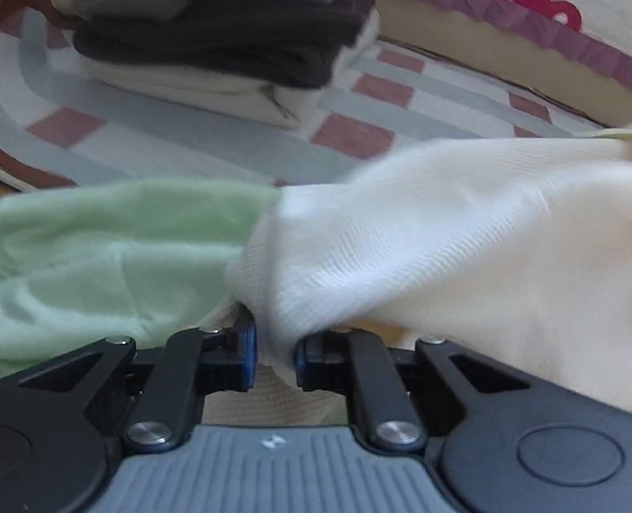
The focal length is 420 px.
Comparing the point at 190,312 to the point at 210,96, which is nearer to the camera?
the point at 190,312

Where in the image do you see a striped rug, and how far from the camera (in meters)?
(153,133), 0.349 meters

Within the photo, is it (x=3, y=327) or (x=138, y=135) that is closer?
(x=3, y=327)

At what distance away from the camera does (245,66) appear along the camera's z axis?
0.345 m

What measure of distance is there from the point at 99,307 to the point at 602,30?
747mm

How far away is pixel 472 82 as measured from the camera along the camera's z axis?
56.9cm

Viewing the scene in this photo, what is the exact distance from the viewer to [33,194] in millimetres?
206

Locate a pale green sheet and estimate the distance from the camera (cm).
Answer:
[11, 270], 19.9 cm

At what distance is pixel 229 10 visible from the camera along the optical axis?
31.4cm

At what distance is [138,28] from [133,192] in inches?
8.36

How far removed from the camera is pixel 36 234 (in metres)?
0.205

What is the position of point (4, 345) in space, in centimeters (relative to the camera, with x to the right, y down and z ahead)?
(-14.9, 4.8, 16.2)

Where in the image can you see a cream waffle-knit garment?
[465, 230]

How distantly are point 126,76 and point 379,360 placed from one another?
41.3cm

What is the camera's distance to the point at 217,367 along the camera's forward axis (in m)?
0.092

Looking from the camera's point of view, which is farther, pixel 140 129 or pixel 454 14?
pixel 454 14

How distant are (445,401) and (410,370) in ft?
0.059

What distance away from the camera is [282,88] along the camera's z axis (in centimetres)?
36.2

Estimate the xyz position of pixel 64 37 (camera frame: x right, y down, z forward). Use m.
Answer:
(-0.348, -0.302, 0.460)

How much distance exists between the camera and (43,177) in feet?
0.944
